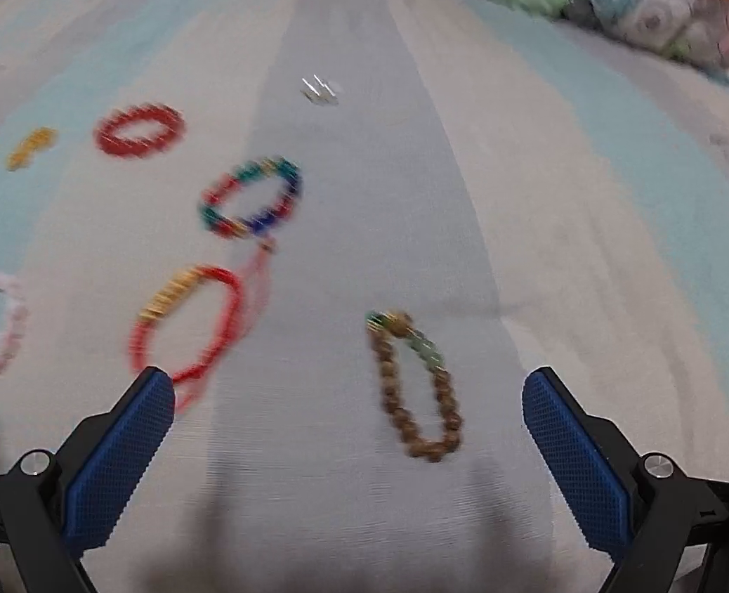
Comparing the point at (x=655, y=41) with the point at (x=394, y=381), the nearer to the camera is the point at (x=394, y=381).
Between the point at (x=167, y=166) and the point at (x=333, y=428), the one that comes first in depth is the point at (x=333, y=428).
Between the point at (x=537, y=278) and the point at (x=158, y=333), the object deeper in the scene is the point at (x=537, y=278).
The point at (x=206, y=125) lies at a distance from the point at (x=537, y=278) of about 0.265 m.
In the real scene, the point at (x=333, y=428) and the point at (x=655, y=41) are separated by 0.786 m, point to point.
